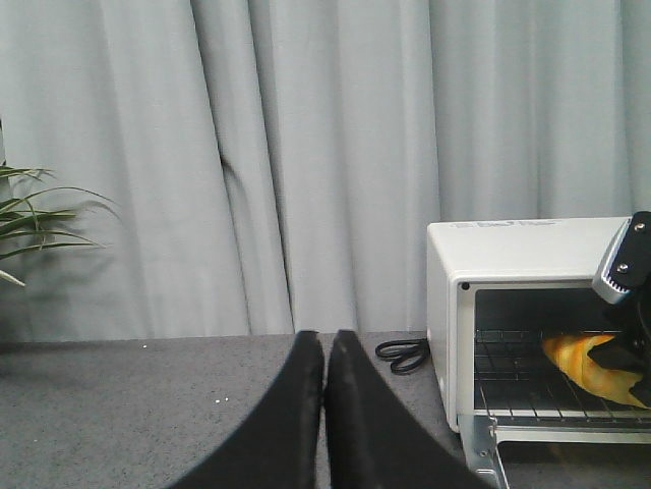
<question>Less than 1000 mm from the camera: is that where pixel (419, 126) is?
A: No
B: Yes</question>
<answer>B</answer>
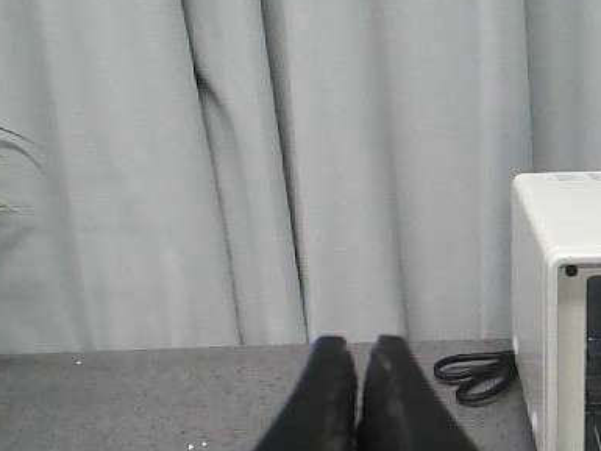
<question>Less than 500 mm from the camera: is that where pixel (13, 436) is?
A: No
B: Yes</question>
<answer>A</answer>
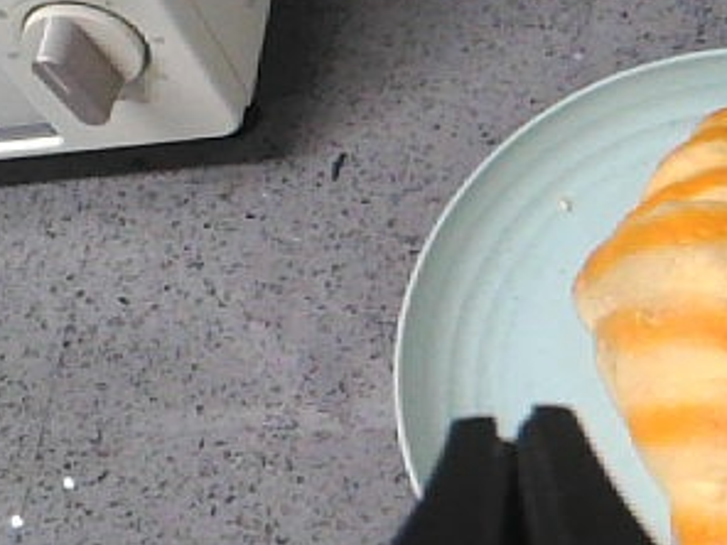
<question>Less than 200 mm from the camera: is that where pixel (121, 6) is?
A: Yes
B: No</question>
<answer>B</answer>
